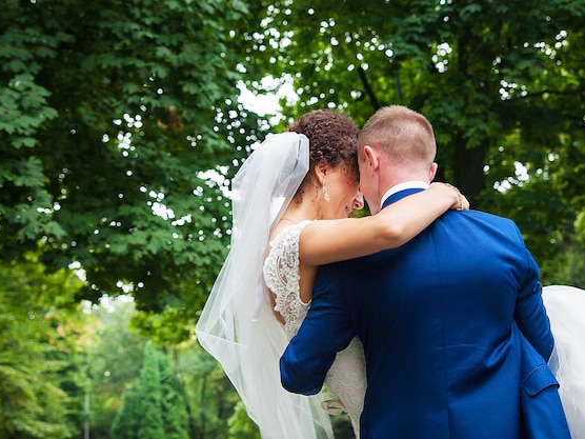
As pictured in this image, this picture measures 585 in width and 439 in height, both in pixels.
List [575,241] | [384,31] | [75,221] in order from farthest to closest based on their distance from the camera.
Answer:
[575,241] > [384,31] > [75,221]

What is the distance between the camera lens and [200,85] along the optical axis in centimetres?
956

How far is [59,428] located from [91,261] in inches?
766

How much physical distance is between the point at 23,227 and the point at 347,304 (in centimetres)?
643

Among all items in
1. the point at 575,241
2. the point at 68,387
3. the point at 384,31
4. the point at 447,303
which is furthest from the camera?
the point at 68,387

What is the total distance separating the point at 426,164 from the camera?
2.69 meters

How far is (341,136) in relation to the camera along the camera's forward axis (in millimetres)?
3210

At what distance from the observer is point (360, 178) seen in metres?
2.94

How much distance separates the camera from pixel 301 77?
13.5 metres

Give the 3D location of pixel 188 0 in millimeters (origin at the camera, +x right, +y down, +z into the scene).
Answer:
(-1199, -2534, 9225)

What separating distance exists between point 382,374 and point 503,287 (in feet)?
1.56

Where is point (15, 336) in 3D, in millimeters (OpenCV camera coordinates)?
(-6021, 2537, 17372)

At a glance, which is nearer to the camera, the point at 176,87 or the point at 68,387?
the point at 176,87

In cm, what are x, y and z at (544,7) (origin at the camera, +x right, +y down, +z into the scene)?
(296, -249, 930)

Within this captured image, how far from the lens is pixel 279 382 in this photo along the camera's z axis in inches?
139

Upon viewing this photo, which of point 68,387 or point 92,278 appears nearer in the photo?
point 92,278

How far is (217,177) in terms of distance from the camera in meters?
10.6

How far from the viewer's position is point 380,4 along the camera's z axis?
11.1m

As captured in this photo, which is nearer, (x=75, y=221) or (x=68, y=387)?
(x=75, y=221)

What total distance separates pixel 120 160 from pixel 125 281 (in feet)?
4.91

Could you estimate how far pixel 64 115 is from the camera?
383 inches

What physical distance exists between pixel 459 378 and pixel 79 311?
14.9m

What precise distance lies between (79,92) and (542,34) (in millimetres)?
5749
